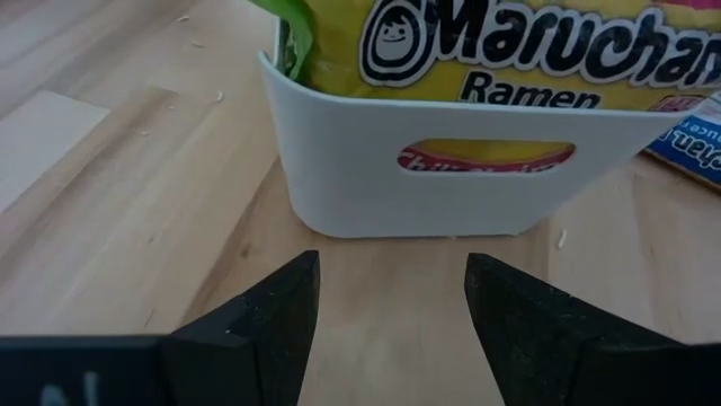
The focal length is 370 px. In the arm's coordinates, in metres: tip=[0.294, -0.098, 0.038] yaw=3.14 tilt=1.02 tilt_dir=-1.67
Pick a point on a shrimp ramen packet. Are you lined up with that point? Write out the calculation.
Shrimp ramen packet: at (561, 54)
Where the gripper would land if lowered straight down: (371, 323)
Gap right in the picture ≈ 0.030 m
Gap up in the picture ≈ 0.032 m
Picture right, in the arm's axes = (cos(yaw), sin(yaw)) = (cos(3.14), sin(3.14)) = (-1.000, 0.002)
Picture up, in the arm's axes = (-sin(yaw), cos(yaw)) = (-0.002, -1.000)
Move = gap right × picture right + gap up × picture up = 0.030 × (-1.000, 0.002) + 0.032 × (-0.002, -1.000) = (-0.030, -0.032) m
Goal = tip + move = (0.294, -0.098) + (-0.030, -0.032) = (0.264, -0.130) m
Length of the move = √((-0.030)² + (-0.032)²) = 0.044 m
Lined up (within 0.02 m)? 0.044 ≥ 0.02, so no
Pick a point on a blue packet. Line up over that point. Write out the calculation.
Blue packet: at (687, 147)
Where the gripper would land if lowered straight down: (371, 323)
Gap right in the picture ≈ 0.175 m
Gap up in the picture ≈ 0.097 m
Picture right, in the arm's axes = (cos(yaw), sin(yaw)) = (cos(3.14), sin(3.14)) = (-1.000, 0.002)
Picture up, in the arm's axes = (-sin(yaw), cos(yaw)) = (-0.002, -1.000)
Move = gap right × picture right + gap up × picture up = 0.175 × (-1.000, 0.002) + 0.097 × (-0.002, -1.000) = (-0.175, -0.097) m
Goal = tip + move = (0.294, -0.098) + (-0.175, -0.097) = (0.119, -0.195) m
Length of the move = √((-0.175)² + (-0.097)²) = 0.200 m
Lined up before moving (within 0.02 m)? 0.200 ≥ 0.02, so no
